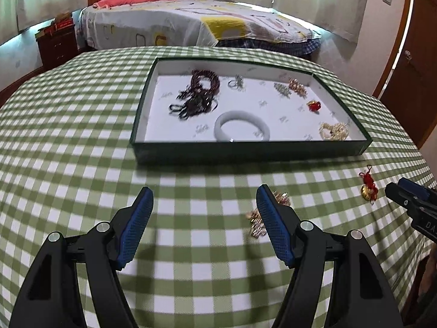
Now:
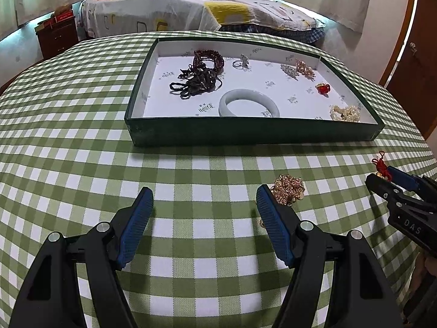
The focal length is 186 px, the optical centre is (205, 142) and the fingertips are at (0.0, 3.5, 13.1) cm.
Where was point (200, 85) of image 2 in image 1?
[197, 106]
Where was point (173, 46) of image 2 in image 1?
[171, 65]
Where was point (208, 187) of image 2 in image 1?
[204, 202]
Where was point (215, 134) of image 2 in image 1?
[211, 156]
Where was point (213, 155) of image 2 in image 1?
[208, 174]
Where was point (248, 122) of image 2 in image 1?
[241, 145]
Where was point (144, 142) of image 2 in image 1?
[147, 161]
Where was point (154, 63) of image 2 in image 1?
[154, 83]
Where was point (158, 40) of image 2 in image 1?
[158, 60]
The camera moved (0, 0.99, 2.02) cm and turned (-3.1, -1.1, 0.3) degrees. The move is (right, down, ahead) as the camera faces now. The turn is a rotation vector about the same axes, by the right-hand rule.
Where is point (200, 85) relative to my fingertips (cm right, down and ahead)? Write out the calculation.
Same point in image 1: (197, 106)
Lens distortion: too large to triangulate
Estimated depth ≈ 22.1 cm
Right of the camera ≈ -0.6 cm
Down from the camera ≈ -7.1 cm
From the fingertips = (right, down, depth) - fingertips = (-0.6, -7.1, 22.1) - (0.0, 3.5, 13.1) = (-0.6, -10.6, 9.0) cm
Would the fingertips close on that exact spot? no
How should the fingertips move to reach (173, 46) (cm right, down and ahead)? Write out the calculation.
Same point in image 1: (171, 65)
Lens distortion: too large to triangulate
Estimated depth ≈ 27.8 cm
Right of the camera ≈ -5.4 cm
Down from the camera ≈ -16.2 cm
From the fingertips = (right, down, depth) - fingertips = (-5.4, -16.2, 27.8) - (0.0, 3.5, 13.1) = (-5.4, -19.7, 14.7) cm
Would the fingertips close on that exact spot? no
